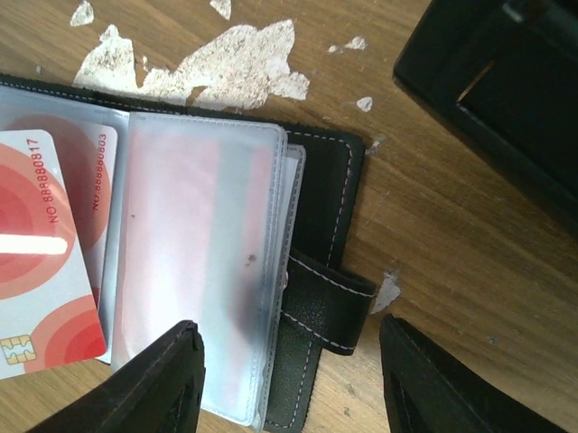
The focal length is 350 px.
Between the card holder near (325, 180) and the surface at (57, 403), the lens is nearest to the card holder near (325, 180).
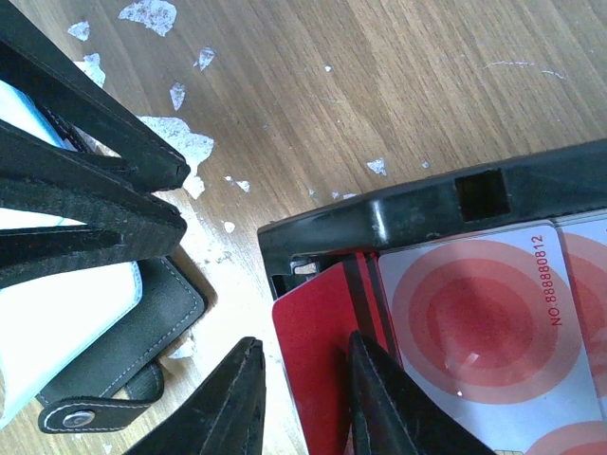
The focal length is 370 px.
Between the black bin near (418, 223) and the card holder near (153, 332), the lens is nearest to the black bin.
